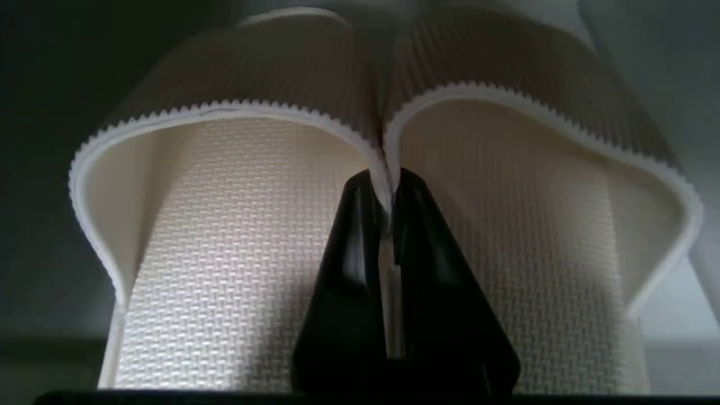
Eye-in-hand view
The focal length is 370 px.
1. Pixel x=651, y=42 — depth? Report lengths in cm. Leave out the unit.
25.3
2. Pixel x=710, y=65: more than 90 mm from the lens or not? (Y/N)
Y.
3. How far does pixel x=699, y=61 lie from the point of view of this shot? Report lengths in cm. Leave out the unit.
23.9
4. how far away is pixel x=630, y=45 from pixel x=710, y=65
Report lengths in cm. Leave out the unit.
4.7
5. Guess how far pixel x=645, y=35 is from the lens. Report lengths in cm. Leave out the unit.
25.2
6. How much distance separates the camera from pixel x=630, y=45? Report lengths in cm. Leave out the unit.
25.8
